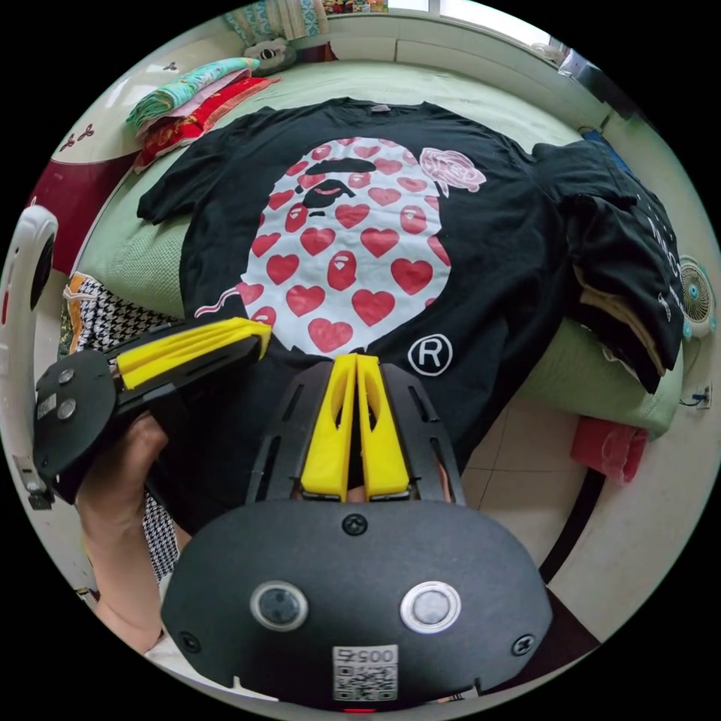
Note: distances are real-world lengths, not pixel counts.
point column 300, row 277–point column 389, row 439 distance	196 mm
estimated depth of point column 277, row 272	213 mm
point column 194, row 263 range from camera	232 mm
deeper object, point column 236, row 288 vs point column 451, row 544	Point column 236, row 288
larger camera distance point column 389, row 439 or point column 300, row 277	Point column 300, row 277
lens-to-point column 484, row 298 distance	188 mm
